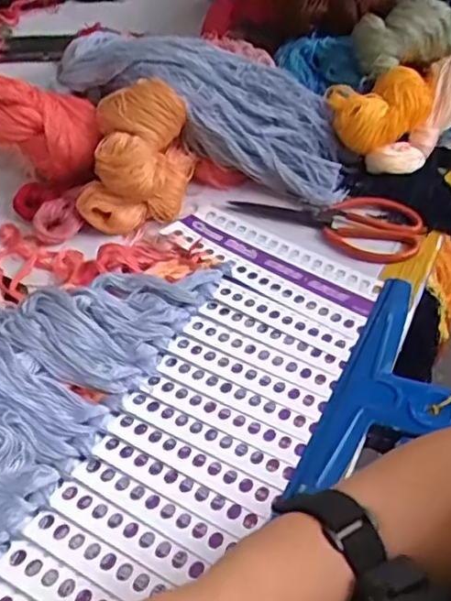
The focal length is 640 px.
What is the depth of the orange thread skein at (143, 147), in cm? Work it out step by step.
Opposite edges: (158, 78), (124, 235)
Real size ≈ 16.7 cm
Size in the image = √((158 - 124)² + (235 - 78)²) = 161 px
Distance from the camera = focal length · real size / size in the image = 640 · 16.7 / 161 = 66.4 cm
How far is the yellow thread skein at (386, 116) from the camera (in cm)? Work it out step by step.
Opposite edges: (332, 125), (433, 94)
Real size ≈ 12.5 cm
Size in the image = √((433 - 332)² + (125 - 94)²) = 106 px
Distance from the camera = focal length · real size / size in the image = 640 · 12.5 / 106 = 75.5 cm
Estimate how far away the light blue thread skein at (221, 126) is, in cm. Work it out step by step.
Opposite edges: (62, 56), (345, 192)
Real size ≈ 35.8 cm
Size in the image = √((345 - 62)² + (192 - 56)²) = 314 px
Distance from the camera = focal length · real size / size in the image = 640 · 35.8 / 314 = 73.0 cm
